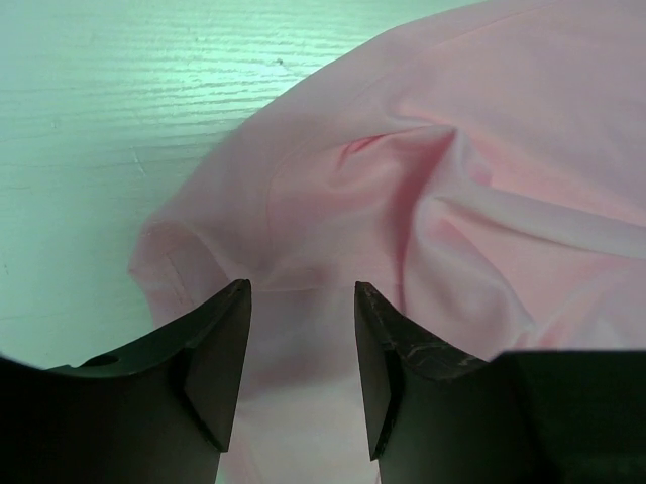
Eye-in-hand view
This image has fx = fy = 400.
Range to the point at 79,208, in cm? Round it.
16 centimeters
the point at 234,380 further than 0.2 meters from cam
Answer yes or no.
No
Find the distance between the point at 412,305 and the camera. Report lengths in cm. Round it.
20 centimeters
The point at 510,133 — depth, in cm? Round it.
19 centimeters
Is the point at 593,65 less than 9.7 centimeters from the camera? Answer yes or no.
No
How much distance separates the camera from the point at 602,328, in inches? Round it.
9 inches
